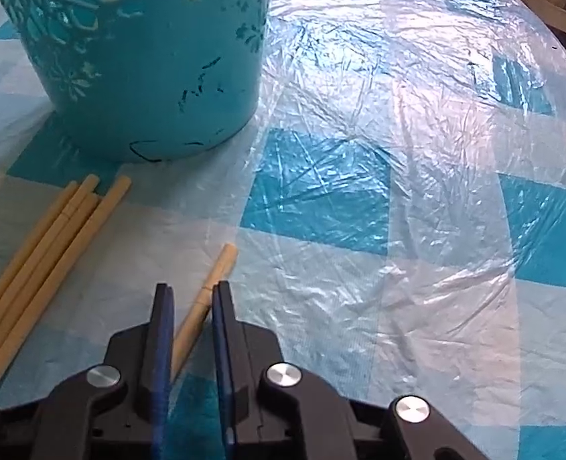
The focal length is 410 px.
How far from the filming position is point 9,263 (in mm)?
126

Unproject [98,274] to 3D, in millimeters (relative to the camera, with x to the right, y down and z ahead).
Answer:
(-62, 16, 131)

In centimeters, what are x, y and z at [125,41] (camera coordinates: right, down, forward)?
(-4.7, -5.9, 11.2)

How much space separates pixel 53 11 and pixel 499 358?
0.600 ft

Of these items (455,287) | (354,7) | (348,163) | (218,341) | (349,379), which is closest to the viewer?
(218,341)

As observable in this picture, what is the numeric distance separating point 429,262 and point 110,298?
112 millimetres

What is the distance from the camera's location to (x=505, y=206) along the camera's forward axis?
162 mm

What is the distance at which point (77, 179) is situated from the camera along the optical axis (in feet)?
0.51

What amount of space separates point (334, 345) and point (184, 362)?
1.81 inches

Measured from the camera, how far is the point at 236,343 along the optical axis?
0.09m

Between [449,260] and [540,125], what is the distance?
0.12 metres

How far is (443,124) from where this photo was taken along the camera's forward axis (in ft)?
0.62

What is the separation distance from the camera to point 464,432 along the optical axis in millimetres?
108

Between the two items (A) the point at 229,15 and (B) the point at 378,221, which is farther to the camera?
(B) the point at 378,221

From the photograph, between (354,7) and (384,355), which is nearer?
(384,355)

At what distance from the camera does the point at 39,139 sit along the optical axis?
0.17 m

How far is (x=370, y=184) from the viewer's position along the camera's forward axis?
16.4 cm

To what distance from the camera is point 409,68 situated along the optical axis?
0.21 metres

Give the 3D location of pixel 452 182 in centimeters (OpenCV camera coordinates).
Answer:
(7.4, -1.9, 16.8)

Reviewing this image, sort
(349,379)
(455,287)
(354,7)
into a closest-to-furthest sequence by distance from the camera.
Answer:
(349,379)
(455,287)
(354,7)

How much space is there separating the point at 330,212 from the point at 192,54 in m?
0.07

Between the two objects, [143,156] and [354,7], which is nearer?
[143,156]

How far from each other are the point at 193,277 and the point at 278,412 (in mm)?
69
